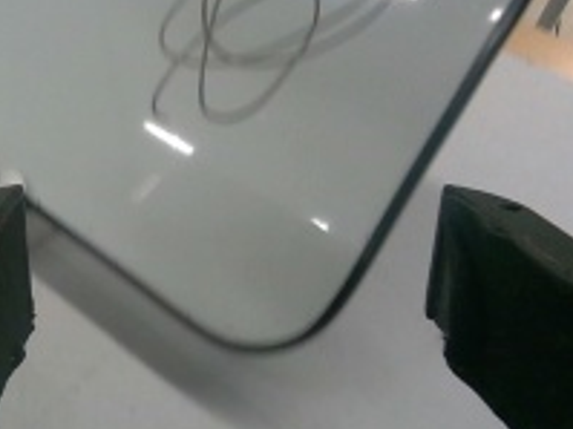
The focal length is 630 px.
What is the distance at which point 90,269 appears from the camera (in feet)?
0.73

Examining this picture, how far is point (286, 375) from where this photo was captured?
8.35 inches

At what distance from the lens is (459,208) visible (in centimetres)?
10.0

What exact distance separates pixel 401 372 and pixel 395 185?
80 millimetres

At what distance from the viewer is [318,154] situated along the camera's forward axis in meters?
0.18

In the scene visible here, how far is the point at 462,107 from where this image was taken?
0.17 metres

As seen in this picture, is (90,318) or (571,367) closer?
(571,367)

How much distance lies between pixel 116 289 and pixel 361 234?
0.307 feet

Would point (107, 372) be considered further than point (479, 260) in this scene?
Yes

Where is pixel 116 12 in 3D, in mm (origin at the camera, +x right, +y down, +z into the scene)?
(-56, -67, 198)

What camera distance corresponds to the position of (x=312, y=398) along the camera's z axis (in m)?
0.21

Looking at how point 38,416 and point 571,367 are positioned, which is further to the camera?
point 38,416

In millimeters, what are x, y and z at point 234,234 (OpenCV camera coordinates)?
(-16, 6, 185)

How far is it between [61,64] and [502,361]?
0.17 meters

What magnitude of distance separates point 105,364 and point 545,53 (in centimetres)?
37.9

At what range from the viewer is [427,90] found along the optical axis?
0.17 m

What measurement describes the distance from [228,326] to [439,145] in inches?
3.02

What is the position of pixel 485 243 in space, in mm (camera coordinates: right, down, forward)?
(27, 4, 94)

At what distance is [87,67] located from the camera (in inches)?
7.87

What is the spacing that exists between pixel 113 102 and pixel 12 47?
0.159ft

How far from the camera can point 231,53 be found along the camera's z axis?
0.19 meters
